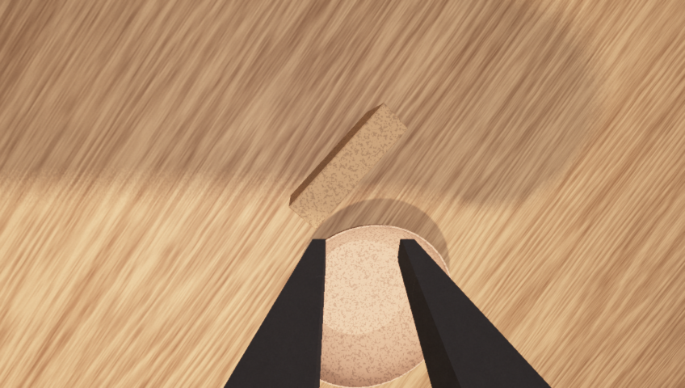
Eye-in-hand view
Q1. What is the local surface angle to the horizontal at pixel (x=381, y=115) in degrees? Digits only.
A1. 1

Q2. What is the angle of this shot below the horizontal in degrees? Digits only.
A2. 76

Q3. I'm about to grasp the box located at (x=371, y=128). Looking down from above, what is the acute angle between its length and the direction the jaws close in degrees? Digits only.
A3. 47

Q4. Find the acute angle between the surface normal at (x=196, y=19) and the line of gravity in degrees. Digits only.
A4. 0

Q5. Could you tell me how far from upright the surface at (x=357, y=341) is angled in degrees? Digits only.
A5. 46

